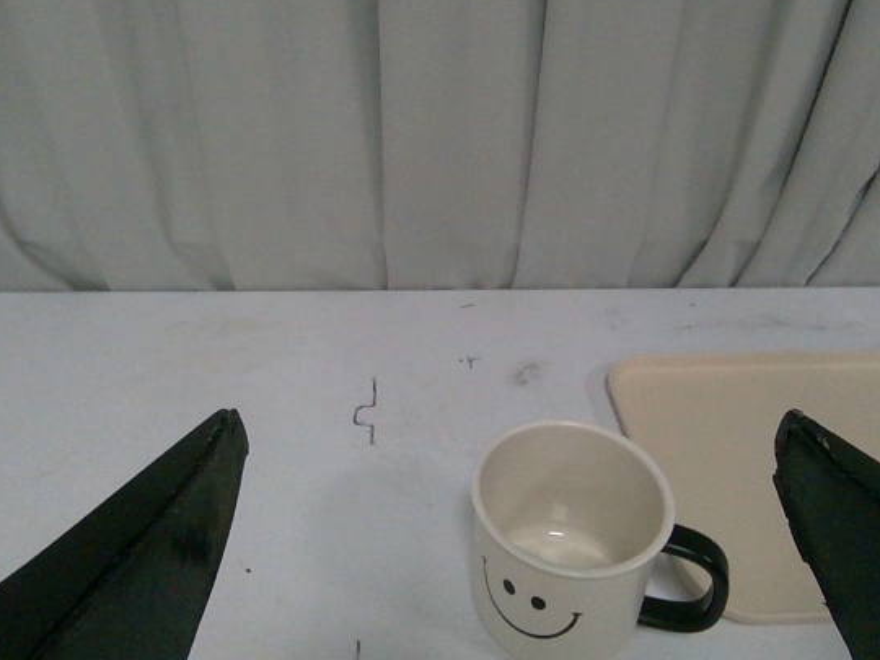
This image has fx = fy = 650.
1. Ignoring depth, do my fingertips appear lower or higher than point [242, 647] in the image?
higher
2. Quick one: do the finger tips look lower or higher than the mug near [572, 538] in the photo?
higher
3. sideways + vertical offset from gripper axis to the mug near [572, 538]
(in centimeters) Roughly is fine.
right 7 centimeters and down 26 centimeters
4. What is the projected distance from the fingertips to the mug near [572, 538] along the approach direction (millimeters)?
179 millimeters
